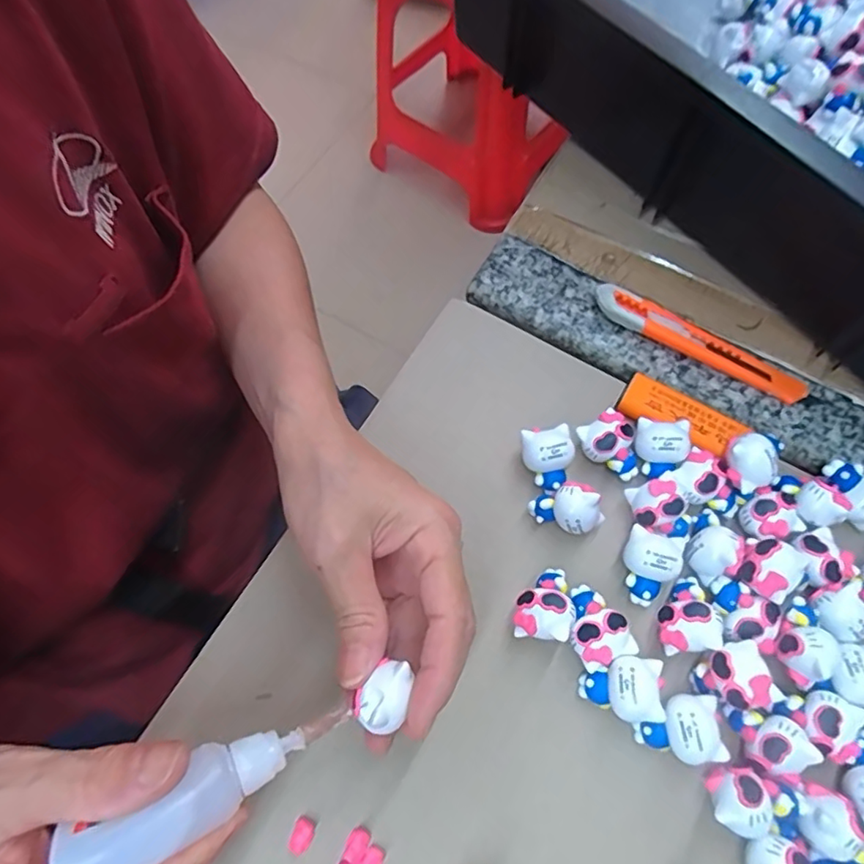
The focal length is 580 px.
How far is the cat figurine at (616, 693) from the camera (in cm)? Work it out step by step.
Edge pixels: (577, 690), (660, 690)
Real size across the view ≈ 3.6 cm
Size in pixels = 660 − 577 = 83 px
Depth = focal length × real size ÷ size in pixels = 580 × 3.6 ÷ 83 = 25.2 cm
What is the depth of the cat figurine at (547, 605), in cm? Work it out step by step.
Edge pixels: (548, 569), (548, 641)
Real size across the view ≈ 3.3 cm
Size in pixels = 641 − 569 = 72 px
Depth = focal length × real size ÷ size in pixels = 580 × 3.3 ÷ 72 = 26.6 cm
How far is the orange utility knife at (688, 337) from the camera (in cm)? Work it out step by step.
Edge pixels: (594, 294), (807, 394)
Real size across the view ≈ 12.9 cm
Size in pixels = √((807 − 594)² + (394 − 294)²) = 235 px
Depth = focal length × real size ÷ size in pixels = 580 × 12.9 ÷ 235 = 31.8 cm
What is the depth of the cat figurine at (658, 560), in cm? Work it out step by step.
Edge pixels: (659, 534), (639, 606)
Real size across the view ≈ 3.5 cm
Size in pixels = √((659 − 639)² + (606 − 534)²) = 75 px
Depth = focal length × real size ÷ size in pixels = 580 × 3.5 ÷ 75 = 27.1 cm
